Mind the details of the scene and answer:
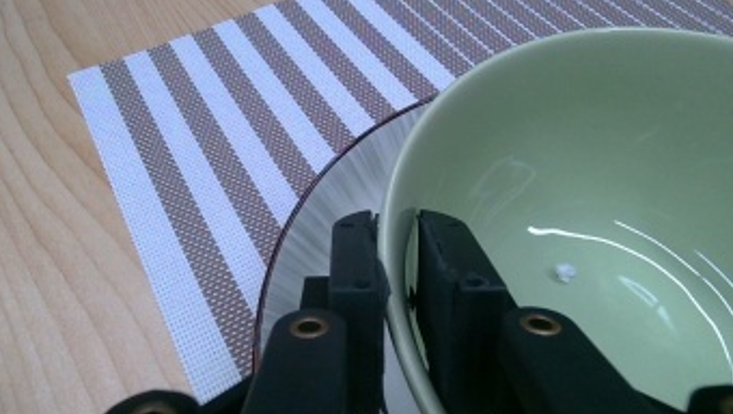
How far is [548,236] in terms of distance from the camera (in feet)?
0.52

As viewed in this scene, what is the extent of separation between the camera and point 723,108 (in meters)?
0.12

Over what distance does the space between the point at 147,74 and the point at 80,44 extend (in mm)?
45

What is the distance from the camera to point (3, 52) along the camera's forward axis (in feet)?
0.74

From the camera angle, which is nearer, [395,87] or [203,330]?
[203,330]

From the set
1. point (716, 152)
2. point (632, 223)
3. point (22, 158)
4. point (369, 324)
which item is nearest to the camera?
point (369, 324)

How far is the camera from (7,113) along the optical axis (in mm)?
203

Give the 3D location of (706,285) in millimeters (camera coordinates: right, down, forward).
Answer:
(103, 24, 143)

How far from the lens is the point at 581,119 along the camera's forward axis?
139mm

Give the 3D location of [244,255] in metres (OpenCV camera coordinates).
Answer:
(-0.043, 0.017, 0.165)

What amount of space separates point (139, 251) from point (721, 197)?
18.6cm

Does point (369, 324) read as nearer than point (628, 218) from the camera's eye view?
Yes

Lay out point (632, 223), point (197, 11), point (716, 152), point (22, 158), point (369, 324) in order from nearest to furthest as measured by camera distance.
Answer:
point (369, 324), point (716, 152), point (632, 223), point (22, 158), point (197, 11)

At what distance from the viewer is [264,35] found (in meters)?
0.23

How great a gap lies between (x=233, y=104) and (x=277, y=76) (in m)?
0.03

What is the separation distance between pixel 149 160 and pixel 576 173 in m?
0.16

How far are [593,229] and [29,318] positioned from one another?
192 millimetres

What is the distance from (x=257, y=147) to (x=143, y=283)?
0.07 metres

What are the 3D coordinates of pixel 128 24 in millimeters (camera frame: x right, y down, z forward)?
(-122, -93, 237)

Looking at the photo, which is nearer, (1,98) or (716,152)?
(716,152)

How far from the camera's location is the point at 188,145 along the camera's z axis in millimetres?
193

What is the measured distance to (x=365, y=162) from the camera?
15.0cm

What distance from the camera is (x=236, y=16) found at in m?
0.24
